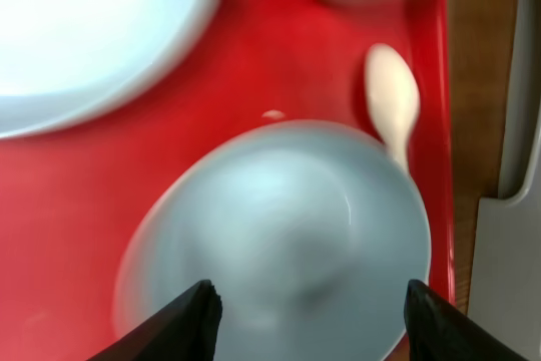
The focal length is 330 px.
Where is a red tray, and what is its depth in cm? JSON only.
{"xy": [82, 176], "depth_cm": 13.5}
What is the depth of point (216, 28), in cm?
14.6
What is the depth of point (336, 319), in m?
0.180
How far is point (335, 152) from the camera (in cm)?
17.5
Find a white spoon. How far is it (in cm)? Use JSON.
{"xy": [391, 85], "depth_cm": 18.0}
